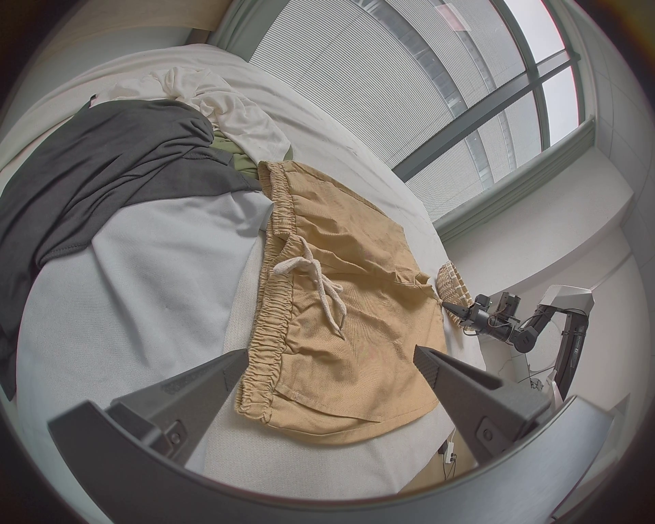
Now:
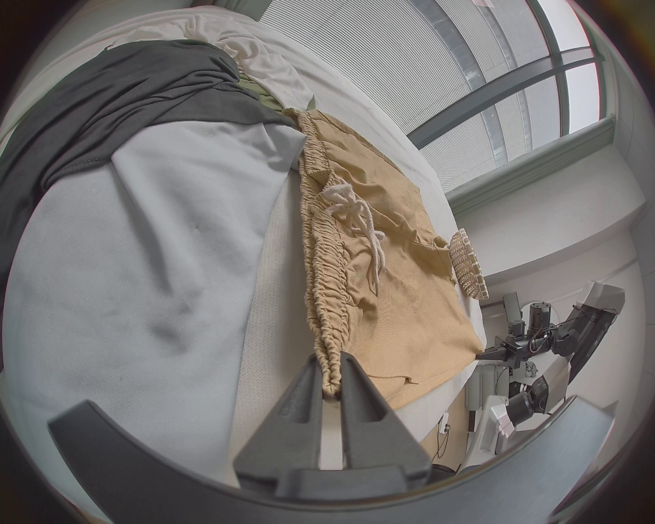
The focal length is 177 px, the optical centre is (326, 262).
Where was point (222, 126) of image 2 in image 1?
[190, 201]
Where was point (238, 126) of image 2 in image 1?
[205, 198]
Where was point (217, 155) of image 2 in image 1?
[183, 234]
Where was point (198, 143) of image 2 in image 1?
[165, 224]
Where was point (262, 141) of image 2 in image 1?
[229, 211]
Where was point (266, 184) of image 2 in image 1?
[232, 256]
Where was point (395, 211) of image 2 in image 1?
[366, 259]
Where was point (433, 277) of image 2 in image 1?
[417, 313]
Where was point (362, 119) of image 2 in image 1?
[343, 163]
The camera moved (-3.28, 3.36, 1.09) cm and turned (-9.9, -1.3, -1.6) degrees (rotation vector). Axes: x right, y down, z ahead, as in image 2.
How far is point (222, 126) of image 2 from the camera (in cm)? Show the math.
Same point in image 1: (190, 201)
Lens distortion: too large to triangulate
Depth by eye ≈ 11.3 cm
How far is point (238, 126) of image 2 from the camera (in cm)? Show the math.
Same point in image 1: (205, 198)
Lens distortion: too large to triangulate
Depth by eye ≈ 12.6 cm
